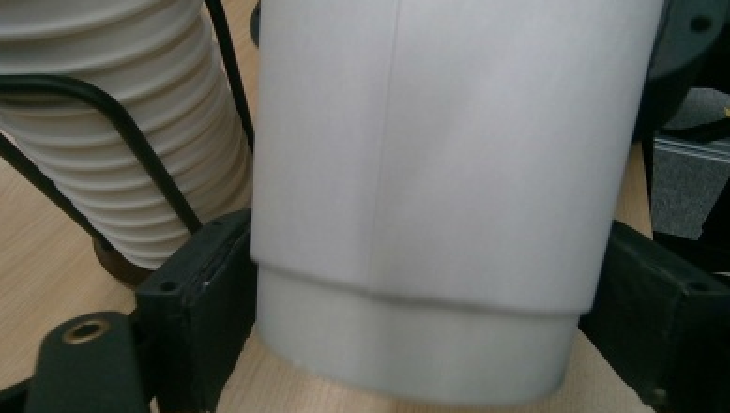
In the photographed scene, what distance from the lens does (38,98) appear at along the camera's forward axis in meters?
0.13

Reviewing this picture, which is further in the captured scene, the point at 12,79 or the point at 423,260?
the point at 12,79

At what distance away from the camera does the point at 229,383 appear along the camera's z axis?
0.618 feet

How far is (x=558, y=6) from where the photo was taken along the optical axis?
0.05 metres

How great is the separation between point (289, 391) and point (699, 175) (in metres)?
1.44

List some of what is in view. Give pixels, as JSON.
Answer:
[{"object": "black wire holder", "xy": [130, 132]}]

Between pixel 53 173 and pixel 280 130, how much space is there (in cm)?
15.5

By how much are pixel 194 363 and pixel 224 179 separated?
137mm

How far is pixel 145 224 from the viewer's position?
0.602 feet

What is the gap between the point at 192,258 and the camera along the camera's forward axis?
0.08 meters

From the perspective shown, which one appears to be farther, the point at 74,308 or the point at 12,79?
the point at 74,308

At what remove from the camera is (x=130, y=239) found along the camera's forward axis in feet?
0.63

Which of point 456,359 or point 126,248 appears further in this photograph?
point 126,248

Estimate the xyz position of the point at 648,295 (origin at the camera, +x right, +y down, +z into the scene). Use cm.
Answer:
(4.8, 1.5, 6.8)

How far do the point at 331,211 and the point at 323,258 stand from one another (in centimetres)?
1.1

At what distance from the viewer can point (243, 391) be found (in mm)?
186

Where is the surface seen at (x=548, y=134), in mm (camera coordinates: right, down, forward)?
(25, -10, 56)

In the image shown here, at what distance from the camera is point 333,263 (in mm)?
67
